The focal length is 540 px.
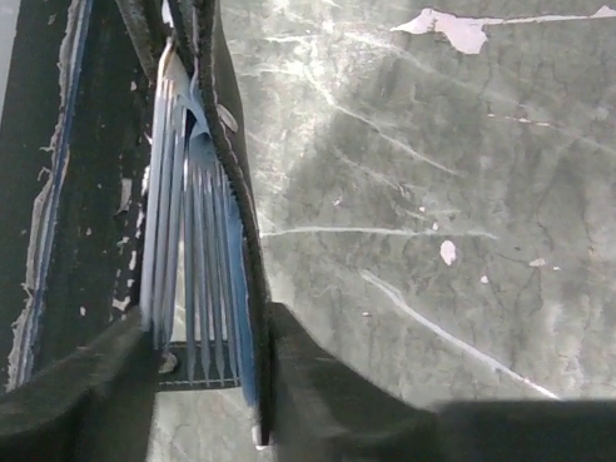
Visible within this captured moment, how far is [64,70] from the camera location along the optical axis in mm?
284

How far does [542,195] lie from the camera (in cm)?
19.5

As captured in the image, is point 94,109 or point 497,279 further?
point 94,109

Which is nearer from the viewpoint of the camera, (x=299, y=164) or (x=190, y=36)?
(x=190, y=36)

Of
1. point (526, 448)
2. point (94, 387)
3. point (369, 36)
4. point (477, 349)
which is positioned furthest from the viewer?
point (369, 36)

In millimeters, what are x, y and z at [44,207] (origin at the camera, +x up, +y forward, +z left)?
(13, 280, 144)

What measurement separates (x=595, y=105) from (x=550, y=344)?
0.262 ft

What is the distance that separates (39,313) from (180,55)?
216 millimetres

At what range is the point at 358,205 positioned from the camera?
21.9 centimetres

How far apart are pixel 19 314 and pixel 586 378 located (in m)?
0.264

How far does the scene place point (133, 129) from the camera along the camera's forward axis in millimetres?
267

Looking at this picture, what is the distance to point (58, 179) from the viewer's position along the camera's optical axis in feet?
0.921

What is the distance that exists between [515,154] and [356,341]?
8.8cm

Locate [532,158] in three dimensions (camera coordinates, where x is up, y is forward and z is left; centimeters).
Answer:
(2.5, 19.8, -7.5)

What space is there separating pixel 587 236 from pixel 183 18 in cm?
14.6

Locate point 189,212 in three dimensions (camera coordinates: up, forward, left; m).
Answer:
(0.004, 0.125, 0.028)

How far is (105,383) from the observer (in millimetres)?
84

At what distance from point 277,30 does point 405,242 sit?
0.110 metres

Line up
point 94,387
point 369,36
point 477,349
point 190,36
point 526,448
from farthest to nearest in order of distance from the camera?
point 369,36
point 477,349
point 190,36
point 94,387
point 526,448

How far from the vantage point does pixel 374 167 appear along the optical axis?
218 millimetres

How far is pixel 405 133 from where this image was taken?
21.5 centimetres

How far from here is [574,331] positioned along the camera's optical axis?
0.614 feet

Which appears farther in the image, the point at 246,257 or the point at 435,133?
the point at 435,133
